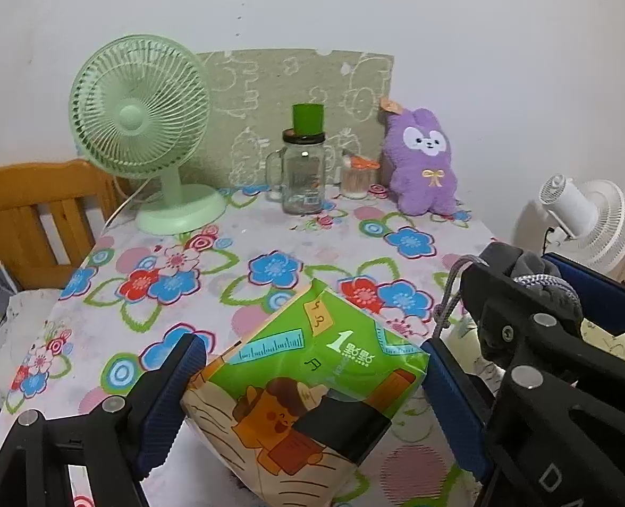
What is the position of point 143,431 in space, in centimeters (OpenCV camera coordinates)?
(-4.2, 4.5, 6.5)

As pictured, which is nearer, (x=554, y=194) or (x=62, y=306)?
(x=62, y=306)

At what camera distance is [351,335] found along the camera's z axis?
0.107m

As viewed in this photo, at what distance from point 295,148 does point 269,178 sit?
0.559 feet

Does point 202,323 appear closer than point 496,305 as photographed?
No

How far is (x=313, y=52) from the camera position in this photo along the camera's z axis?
53.1 centimetres

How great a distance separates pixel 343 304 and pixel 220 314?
0.922 feet

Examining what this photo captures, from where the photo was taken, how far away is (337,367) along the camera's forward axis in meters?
0.099

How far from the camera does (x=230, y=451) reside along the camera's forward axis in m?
0.081

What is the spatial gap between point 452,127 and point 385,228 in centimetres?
31.7

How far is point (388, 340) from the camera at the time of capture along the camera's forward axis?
106mm

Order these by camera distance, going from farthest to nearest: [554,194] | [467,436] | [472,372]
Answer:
1. [554,194]
2. [472,372]
3. [467,436]

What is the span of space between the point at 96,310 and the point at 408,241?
0.465 meters

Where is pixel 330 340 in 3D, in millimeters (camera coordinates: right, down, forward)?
(6, 29, 106)

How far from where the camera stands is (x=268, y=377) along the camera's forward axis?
0.320 ft

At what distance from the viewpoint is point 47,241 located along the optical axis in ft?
2.165

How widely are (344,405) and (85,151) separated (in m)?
0.492

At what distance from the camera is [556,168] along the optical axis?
709 millimetres

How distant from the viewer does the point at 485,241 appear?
20.18 inches

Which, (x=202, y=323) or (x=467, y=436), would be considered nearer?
(x=467, y=436)

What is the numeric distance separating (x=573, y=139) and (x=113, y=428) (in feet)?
3.440

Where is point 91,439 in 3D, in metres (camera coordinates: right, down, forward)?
(-0.053, 0.045, 0.056)

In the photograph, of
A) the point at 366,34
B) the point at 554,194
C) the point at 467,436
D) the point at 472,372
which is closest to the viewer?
the point at 467,436
